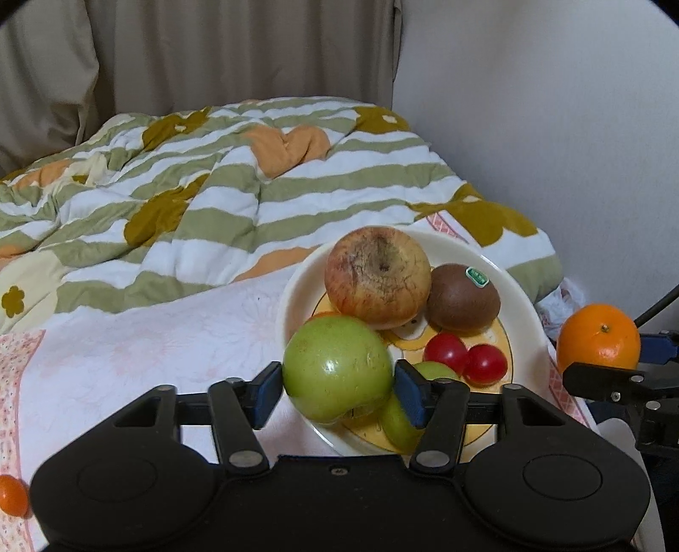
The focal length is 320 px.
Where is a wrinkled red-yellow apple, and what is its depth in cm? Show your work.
Position in the image: (378, 278)
Opposite edges: (330, 252), (427, 299)
Size in the image = √((427 − 330)² + (299 − 252)²) = 108 px
Physical size ≈ 7.1 cm
Depth = focal length × physical size / size in the image = 320 × 7.1 / 108 = 21.0 cm
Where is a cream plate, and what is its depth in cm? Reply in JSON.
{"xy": [520, 293], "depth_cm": 23.6}
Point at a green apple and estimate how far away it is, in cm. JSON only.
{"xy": [338, 367], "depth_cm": 12.8}
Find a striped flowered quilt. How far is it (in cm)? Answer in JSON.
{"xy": [238, 178], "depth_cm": 58.6}
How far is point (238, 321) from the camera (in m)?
0.24
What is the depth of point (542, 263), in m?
0.46
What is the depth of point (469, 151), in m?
0.85
